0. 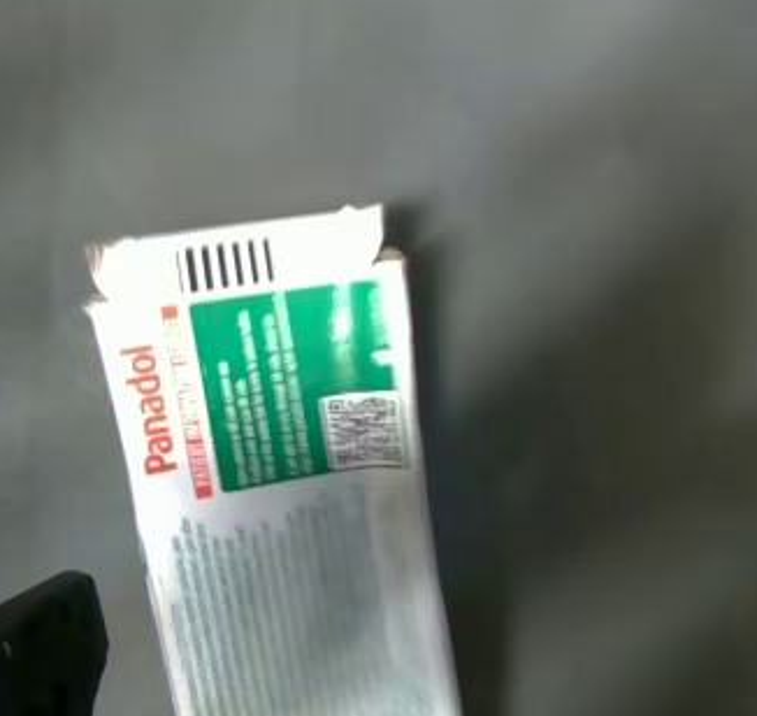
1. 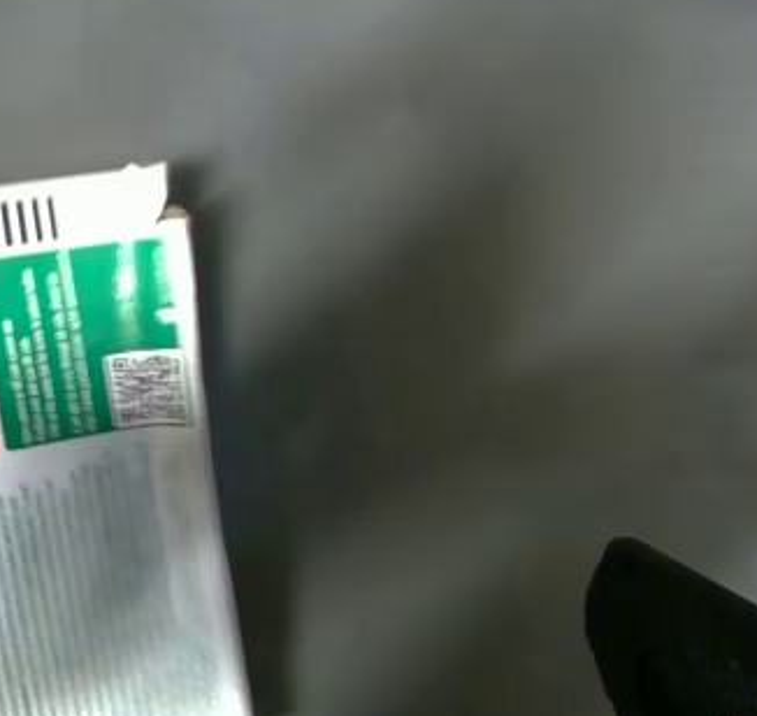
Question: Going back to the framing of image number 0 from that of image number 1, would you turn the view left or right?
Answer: left

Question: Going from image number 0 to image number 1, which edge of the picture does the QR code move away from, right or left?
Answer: right

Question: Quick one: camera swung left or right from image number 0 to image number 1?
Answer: right

